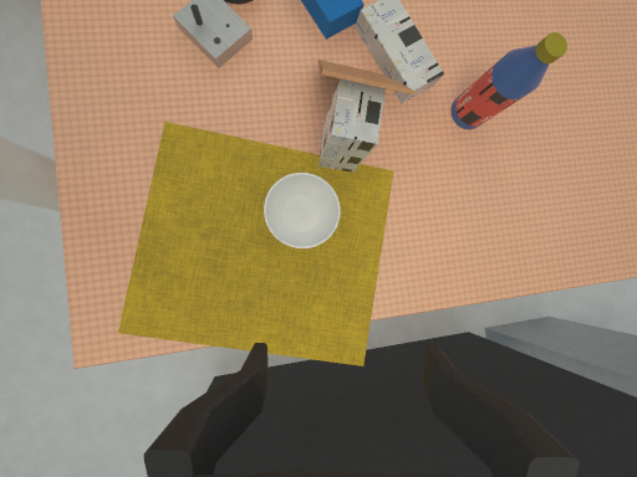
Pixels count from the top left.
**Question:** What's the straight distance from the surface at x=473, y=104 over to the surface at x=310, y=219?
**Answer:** 12.1 inches

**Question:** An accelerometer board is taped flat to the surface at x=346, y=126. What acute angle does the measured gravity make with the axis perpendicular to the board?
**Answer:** 0°

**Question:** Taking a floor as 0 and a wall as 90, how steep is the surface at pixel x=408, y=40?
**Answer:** 0°

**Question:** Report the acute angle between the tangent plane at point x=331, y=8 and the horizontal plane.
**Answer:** 0°

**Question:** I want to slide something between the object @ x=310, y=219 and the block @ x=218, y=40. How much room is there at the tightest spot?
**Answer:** 8.1 inches

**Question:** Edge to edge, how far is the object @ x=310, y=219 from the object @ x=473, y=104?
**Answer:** 10.0 inches

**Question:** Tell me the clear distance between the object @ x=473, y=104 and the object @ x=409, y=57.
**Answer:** 1.7 inches

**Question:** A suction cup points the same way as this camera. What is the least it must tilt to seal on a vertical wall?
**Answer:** 82°

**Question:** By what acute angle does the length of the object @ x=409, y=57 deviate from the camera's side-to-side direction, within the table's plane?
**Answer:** 58°

